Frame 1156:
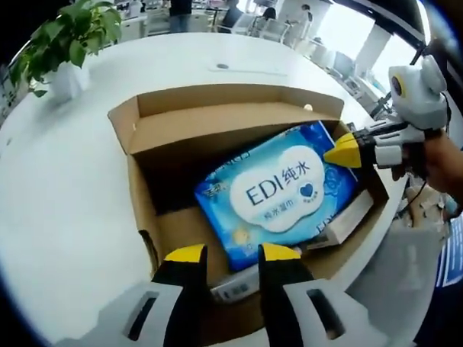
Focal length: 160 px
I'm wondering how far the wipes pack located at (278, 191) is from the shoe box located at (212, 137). Approximately 8.3 cm.
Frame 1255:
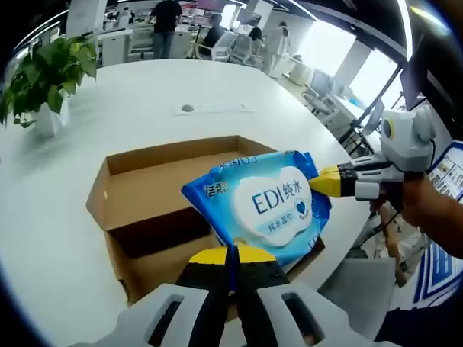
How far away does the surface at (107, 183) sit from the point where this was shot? Approximately 21.5 cm.
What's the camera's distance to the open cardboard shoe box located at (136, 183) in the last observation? Approximately 23.8 cm.
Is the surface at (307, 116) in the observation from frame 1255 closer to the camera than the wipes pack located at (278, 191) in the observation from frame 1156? No.
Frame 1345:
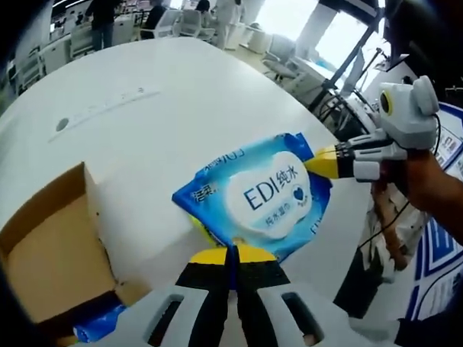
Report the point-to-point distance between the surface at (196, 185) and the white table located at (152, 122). Approximately 21.6 cm.
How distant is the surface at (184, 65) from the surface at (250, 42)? Approximately 443.7 cm.
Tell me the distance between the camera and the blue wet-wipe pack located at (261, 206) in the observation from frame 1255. Approximately 13.6 cm.
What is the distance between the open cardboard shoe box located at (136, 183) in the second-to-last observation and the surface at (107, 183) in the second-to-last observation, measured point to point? Approximately 5.7 cm.
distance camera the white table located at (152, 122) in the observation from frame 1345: Approximately 26.4 cm.
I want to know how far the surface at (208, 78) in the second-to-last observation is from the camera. Approximately 66.2 cm.
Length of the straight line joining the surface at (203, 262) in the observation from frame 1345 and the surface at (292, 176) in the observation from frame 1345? Approximately 12.5 cm.
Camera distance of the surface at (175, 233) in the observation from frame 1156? Approximately 16.8 cm.
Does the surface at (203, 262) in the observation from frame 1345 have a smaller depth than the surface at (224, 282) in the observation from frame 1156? Yes.
